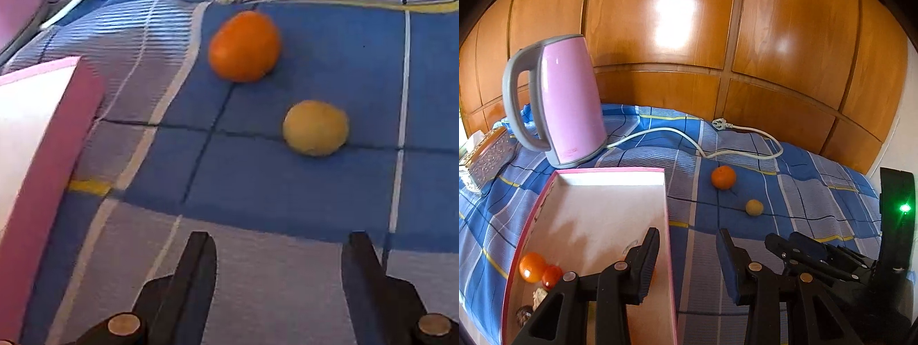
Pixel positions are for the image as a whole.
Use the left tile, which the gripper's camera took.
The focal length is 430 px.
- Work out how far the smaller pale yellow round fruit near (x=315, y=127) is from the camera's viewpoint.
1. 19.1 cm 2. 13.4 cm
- 1.
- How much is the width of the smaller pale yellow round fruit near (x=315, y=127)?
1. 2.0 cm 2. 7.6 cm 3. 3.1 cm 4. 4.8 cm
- 3.
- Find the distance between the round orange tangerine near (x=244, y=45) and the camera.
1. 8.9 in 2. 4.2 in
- 1.
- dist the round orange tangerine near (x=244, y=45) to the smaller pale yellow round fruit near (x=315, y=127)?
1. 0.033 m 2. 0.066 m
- 2.
